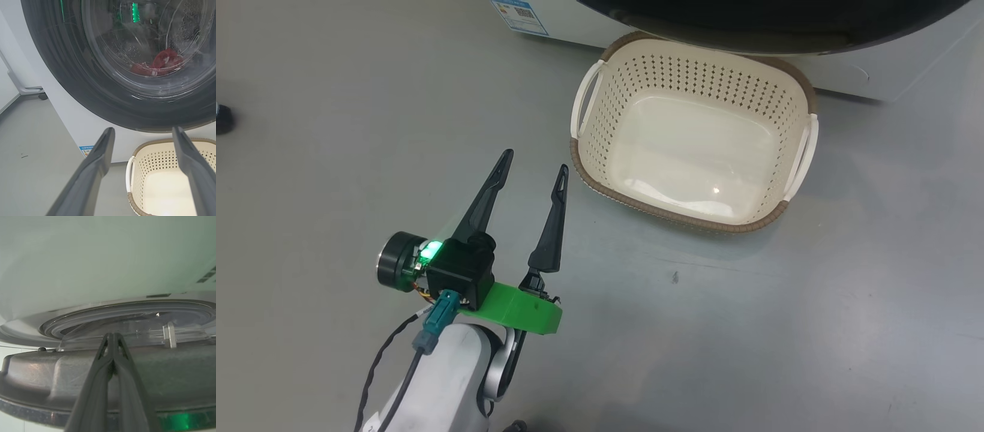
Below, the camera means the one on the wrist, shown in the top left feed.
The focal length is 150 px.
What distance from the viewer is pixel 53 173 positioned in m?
0.483

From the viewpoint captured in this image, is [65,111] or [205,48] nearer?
[205,48]

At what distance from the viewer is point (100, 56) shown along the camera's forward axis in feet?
1.043

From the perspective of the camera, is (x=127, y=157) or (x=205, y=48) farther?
(x=127, y=157)

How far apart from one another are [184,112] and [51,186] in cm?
42.8

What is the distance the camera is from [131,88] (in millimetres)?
336

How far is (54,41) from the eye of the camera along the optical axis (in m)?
0.278

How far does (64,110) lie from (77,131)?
7.4 centimetres

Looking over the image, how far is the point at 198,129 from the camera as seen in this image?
0.354 m

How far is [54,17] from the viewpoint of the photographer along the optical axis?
0.257 metres

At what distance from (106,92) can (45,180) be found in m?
0.337

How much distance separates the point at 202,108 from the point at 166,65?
0.136 meters

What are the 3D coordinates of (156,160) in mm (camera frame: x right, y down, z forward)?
(151, 166, 432)

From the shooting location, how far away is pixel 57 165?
50.6cm

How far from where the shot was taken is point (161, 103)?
32.4cm

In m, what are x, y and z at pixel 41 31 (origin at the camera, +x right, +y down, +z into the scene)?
(-0.107, -0.126, 0.269)

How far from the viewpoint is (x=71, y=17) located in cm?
26.3

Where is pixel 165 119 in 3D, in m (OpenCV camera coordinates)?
(0.133, 0.026, 0.323)

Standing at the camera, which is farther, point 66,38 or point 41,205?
point 41,205

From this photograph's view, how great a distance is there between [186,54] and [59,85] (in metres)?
0.300

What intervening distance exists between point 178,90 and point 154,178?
29.0 cm
